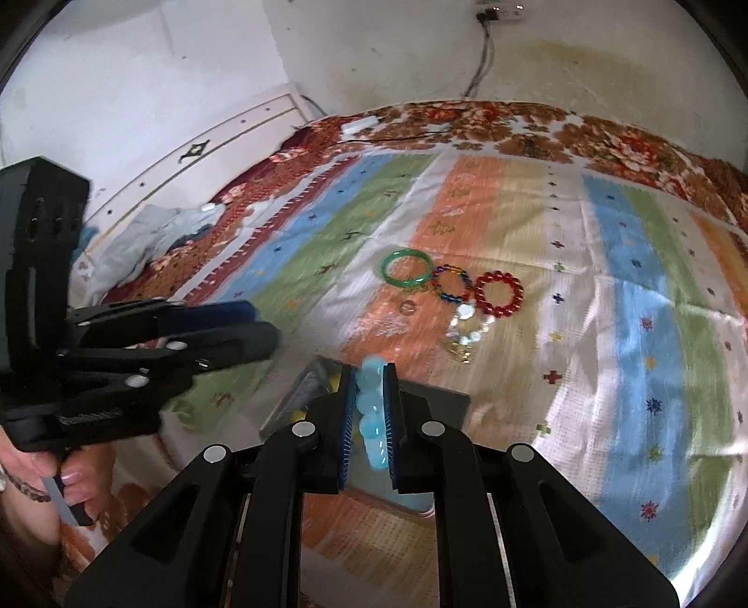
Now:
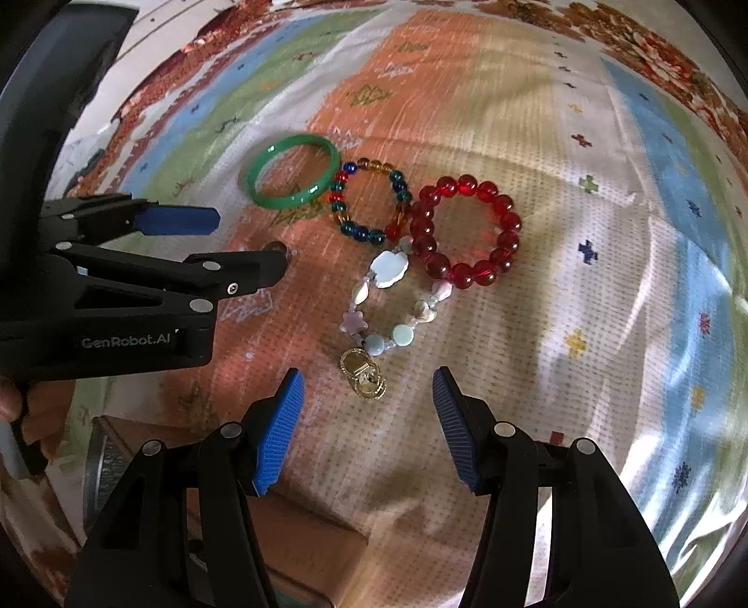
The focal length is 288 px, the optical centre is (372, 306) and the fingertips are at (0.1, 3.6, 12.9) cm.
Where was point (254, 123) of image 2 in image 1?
[373, 238]
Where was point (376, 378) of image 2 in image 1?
[466, 353]
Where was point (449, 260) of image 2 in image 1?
[492, 306]
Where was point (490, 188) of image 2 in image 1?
[508, 276]
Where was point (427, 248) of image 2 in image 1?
[482, 302]
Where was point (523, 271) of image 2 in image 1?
[526, 309]
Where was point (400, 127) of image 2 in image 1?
[462, 248]
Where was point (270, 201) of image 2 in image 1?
[397, 283]
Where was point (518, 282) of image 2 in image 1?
[524, 313]
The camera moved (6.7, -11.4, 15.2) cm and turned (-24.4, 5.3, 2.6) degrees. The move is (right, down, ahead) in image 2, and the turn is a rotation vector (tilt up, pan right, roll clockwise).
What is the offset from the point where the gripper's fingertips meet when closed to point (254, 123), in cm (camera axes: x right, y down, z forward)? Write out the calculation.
Same point in image 1: (373, 238)
Lens distortion: too large to triangulate
Estimated depth ≈ 22.3 cm
Right of the camera ≈ -11.6 cm
Down from the camera ≈ -17.9 cm
Offset = (right, down, depth) − fingertips = (-11.6, -17.9, 22.3) − (0.1, 3.6, 12.9) = (-11.7, -21.5, 9.4) cm
Would closing now pinch that exact spot? no
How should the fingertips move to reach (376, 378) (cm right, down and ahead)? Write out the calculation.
Same point in image 1: (466, 353)
Lens distortion: small
Corrected for the turn = (466, 353) rotated by (24.4, -5.3, -2.6) degrees = (438, 225)
Shift in y = 225 − 378 = -153 px
Pixels from centre = 225 − 306 = -81 px
Depth = (focal length × move down − pixels from centre × move ahead) / shift = (288 × (-11.4) − (-81) × 15.2) / (-153) = (-3283.2 − (-1231.2)) / (-153) = -2052 / (-153) = 13.4 cm
Right of the camera = (x − centre x) × depth / focal length = (376 − 372) × 13.4 / 288 = 0.2 cm
Down from the camera = (y − centre y) × depth / focal length = (378 − 306) × 13.4 / 288 = 3.4 cm
Offset = (right, down, depth) − fingertips = (0.2, 3.4, 13.4) − (0.1, 3.6, 12.9) = (0.1, -0.2, 0.5) cm
Would closing now pinch that exact spot? maybe
